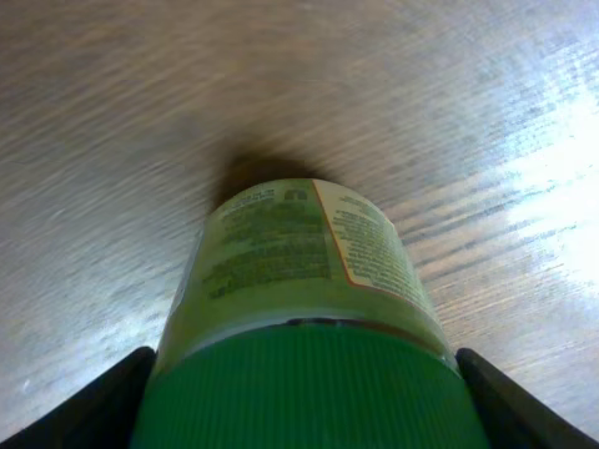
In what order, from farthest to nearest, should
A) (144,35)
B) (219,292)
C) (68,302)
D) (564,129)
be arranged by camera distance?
(68,302), (564,129), (144,35), (219,292)

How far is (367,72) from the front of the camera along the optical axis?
111mm

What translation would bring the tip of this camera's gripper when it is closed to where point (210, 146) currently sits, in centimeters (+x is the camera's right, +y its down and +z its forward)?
(-2.6, -5.7, 2.4)

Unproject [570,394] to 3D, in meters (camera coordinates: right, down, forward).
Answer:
(0.133, 0.083, 0.196)

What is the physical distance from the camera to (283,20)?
10.3 centimetres

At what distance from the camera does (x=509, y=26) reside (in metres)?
0.11

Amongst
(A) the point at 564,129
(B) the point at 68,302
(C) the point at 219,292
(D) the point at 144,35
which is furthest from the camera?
(B) the point at 68,302

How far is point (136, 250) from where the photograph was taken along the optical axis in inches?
5.32

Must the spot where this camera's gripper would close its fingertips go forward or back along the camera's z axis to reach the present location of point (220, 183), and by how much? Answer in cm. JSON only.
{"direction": "forward", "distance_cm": 3.0}

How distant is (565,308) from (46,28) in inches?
7.94

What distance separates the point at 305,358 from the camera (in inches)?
2.53

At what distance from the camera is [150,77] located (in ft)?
0.35

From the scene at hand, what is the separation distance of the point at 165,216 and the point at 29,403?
0.11 meters

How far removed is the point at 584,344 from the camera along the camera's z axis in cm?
17.7

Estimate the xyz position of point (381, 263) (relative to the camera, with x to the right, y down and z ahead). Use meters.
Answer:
(0.018, 0.009, 0.090)

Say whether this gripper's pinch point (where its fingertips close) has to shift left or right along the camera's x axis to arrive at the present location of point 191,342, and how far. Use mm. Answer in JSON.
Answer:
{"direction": "left", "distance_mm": 20}

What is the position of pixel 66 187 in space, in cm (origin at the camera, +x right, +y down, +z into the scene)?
(-7.0, -1.1, 12.2)

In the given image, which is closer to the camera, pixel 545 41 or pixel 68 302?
pixel 545 41

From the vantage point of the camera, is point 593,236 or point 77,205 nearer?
point 77,205

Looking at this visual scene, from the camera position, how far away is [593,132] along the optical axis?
124 mm

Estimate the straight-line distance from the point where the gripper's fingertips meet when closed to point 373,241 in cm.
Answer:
3.6

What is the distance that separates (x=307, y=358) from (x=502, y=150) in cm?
9.8

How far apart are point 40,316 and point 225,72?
112 millimetres

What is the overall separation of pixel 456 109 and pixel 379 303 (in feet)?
0.23

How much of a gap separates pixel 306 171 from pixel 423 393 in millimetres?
76

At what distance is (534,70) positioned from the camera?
0.11 metres
